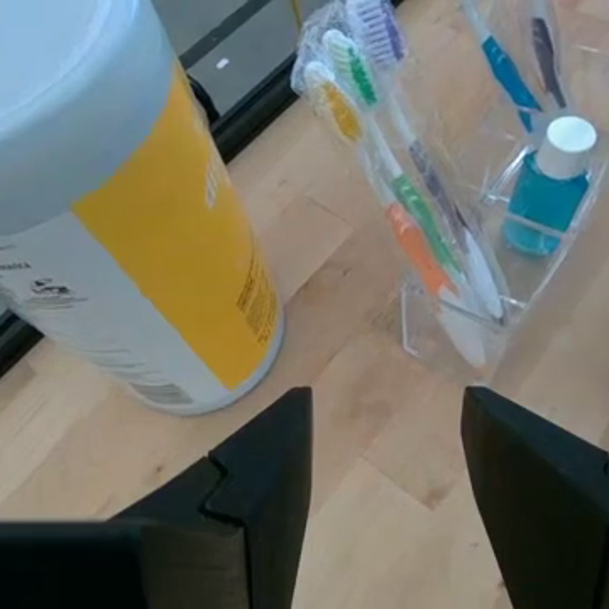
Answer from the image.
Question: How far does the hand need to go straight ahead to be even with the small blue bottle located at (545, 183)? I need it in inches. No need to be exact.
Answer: 7 in

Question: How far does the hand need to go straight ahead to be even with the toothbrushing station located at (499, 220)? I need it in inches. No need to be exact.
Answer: 10 in

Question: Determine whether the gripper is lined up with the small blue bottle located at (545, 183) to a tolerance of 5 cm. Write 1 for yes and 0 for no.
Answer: 0

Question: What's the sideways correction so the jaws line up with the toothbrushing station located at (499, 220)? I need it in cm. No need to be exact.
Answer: right 9 cm

